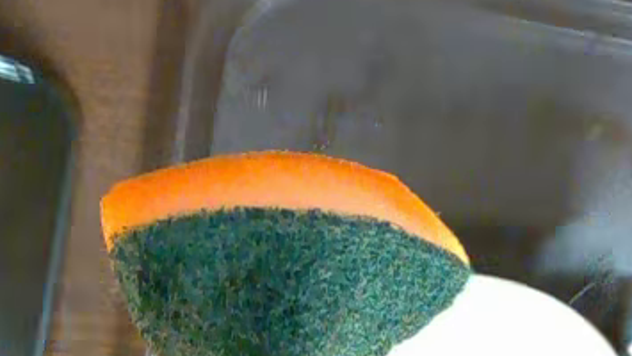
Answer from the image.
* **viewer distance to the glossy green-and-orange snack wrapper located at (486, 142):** not in this picture
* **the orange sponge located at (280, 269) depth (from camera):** 7.8 centimeters
